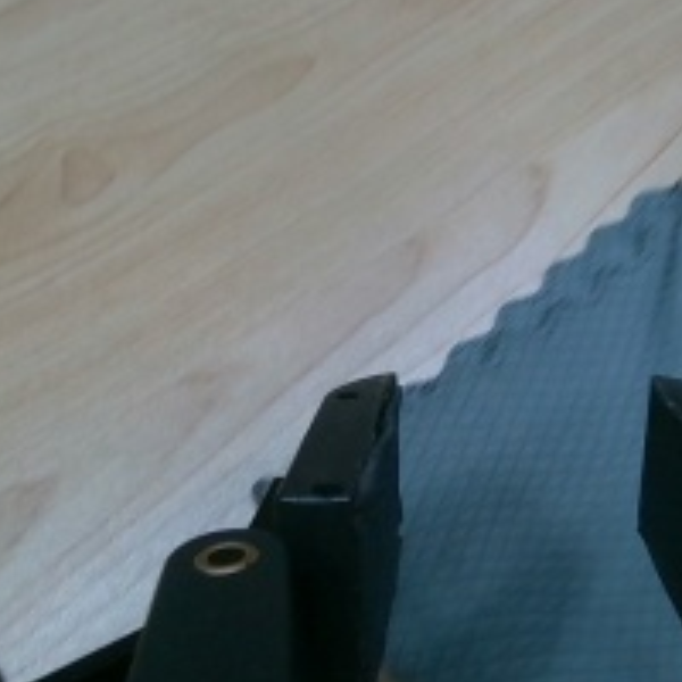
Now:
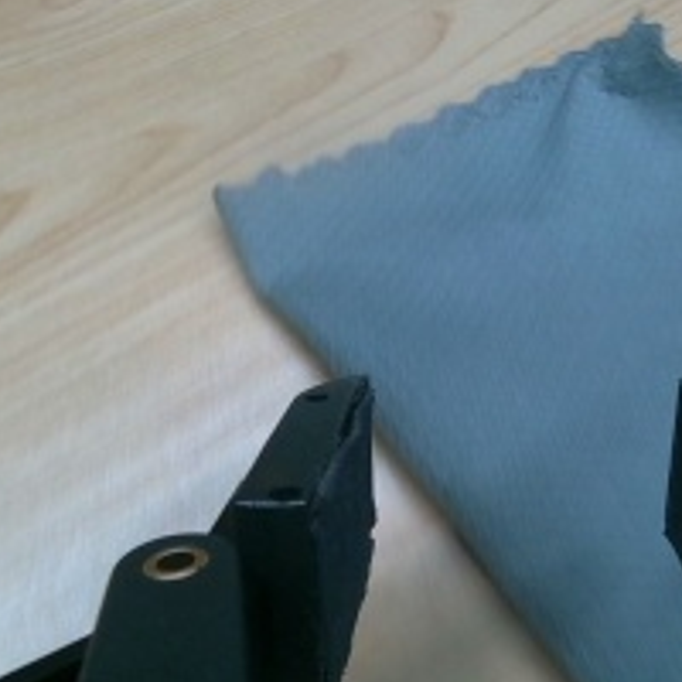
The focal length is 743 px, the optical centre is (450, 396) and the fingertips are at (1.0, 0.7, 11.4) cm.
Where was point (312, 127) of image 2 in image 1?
[385, 352]
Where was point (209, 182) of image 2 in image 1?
[267, 445]
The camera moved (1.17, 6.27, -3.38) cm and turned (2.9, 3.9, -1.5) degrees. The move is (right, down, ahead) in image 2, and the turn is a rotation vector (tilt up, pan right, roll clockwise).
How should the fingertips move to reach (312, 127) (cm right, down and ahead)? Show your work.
Same point in image 1: (385, 352)
Lens distortion: small
Without the rotation = (385, 352) rotated by (-2.9, -3.9, 1.5) degrees = (335, 387)
Disparity in y = 387 - 127 = 260 px
Pixels from centre = 387 - 396 = -9 px
Depth = (focal length * move down - pixels from centre * move ahead) / disparity = (743 * 6.27 - (-9) * (-3.38)) / 260 = (4658.61 - 30.42) / 260 = 4628.19 / 260 = 17.8 cm
Right of the camera = (x - centre x) * depth / focal length = (312 - 450) * 17.8 / 743 = -3.3 cm
Down from the camera = (y - centre y) * depth / focal length = (127 - 396) * 17.8 / 743 = -6.4 cm
From the fingertips = (right, down, depth) - fingertips = (-3.3, -6.4, 17.8) - (1.0, 0.7, 11.4) = (-4.3, -7.1, 6.4) cm
Would closing now pinch that exact spot? no
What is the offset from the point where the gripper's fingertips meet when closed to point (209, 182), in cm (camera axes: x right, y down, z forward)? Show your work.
Same point in image 1: (267, 445)
Lens distortion: small
Without the rotation = (267, 445) rotated by (-2.9, -3.9, 1.5) degrees = (210, 479)
Disparity in y = 479 - 182 = 297 px
Pixels from centre = 479 - 396 = 83 px
Depth = (focal length * move down - pixels from centre * move ahead) / disparity = (743 * 6.27 - 83 * (-3.38)) / 297 = (4658.61 - (-280.54)) / 297 = 4939.15 / 297 = 16.6 cm
Right of the camera = (x - centre x) * depth / focal length = (209 - 450) * 16.6 / 743 = -5.4 cm
Down from the camera = (y - centre y) * depth / focal length = (182 - 396) * 16.6 / 743 = -4.8 cm
From the fingertips = (right, down, depth) - fingertips = (-5.4, -4.8, 16.6) - (1.0, 0.7, 11.4) = (-6.4, -5.5, 5.2) cm
Would closing now pinch that exact spot? no
